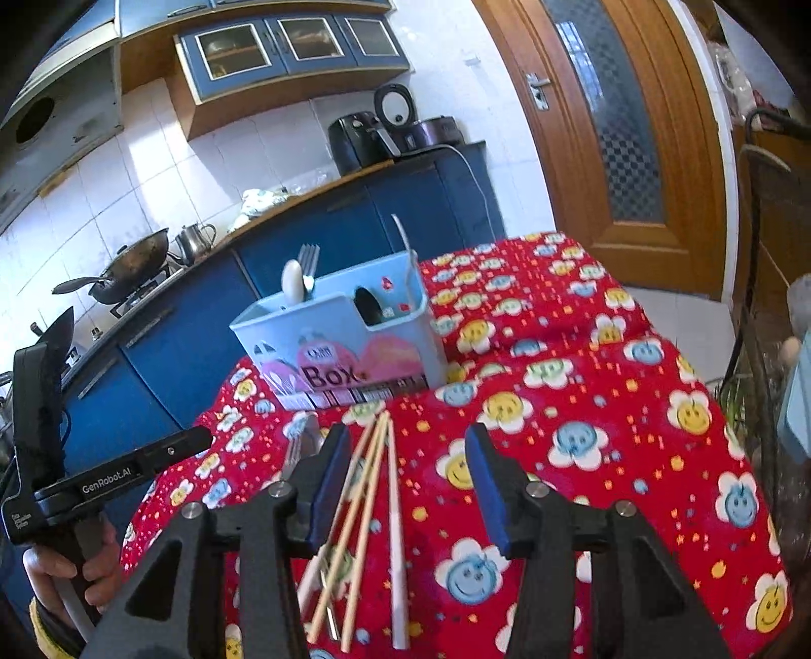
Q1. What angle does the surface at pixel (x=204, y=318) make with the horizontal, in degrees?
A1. 89

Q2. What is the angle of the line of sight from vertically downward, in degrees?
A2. 63

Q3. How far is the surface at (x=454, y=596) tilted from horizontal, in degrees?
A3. 0

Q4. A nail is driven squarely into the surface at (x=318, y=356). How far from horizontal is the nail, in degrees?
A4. 4

